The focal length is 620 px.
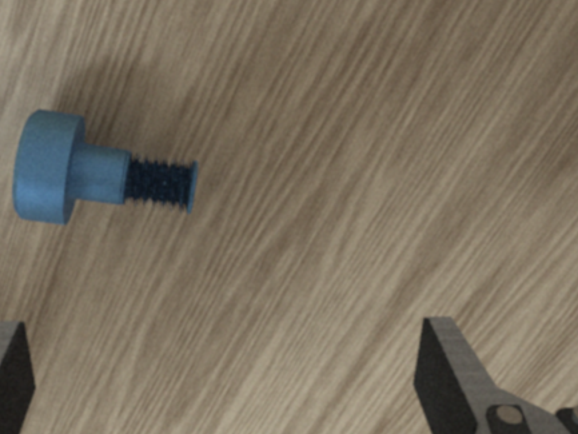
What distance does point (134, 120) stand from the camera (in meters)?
0.176

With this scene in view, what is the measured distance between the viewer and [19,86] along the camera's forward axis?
166 mm

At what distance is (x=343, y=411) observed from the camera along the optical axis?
0.806 ft

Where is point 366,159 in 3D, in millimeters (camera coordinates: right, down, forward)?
(23, -18, 191)

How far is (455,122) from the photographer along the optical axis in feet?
0.619

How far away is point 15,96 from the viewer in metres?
0.167

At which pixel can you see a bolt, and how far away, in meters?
(87,172), 0.158 meters

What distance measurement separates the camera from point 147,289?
8.13 inches

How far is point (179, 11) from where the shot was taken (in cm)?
16.1

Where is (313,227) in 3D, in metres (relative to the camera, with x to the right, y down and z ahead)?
(0.007, 0.003, 0.202)

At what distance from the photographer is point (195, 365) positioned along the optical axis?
226 mm
